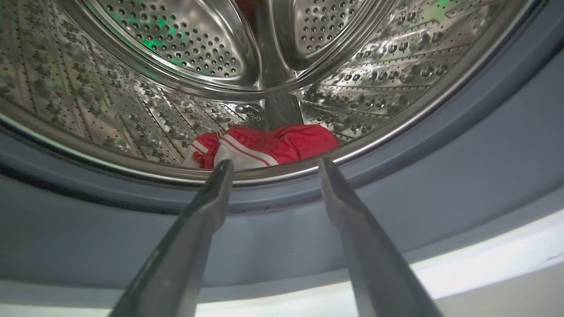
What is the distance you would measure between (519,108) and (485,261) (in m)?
0.127

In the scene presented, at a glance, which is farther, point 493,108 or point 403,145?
point 403,145

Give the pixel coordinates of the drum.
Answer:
(176, 57)

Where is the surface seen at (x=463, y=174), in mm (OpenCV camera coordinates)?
(116, 14, 132)

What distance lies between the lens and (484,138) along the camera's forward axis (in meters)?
0.130

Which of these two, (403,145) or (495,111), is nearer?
(495,111)

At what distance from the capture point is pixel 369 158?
0.186m

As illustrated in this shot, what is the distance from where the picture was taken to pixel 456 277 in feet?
0.582

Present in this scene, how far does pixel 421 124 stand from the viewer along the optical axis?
0.171m

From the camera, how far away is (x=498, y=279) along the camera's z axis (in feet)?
0.538

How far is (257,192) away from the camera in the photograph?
0.620ft

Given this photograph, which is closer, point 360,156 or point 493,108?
point 493,108

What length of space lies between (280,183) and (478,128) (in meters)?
0.146

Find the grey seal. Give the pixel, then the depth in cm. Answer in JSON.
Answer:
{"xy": [440, 175], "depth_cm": 14.2}

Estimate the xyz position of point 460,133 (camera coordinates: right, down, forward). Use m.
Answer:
(0.124, -0.013, 0.144)

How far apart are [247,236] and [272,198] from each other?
0.038 meters

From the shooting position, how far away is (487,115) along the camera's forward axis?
132 mm

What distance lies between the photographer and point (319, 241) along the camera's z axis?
0.520ft

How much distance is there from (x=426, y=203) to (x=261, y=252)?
4.61 inches
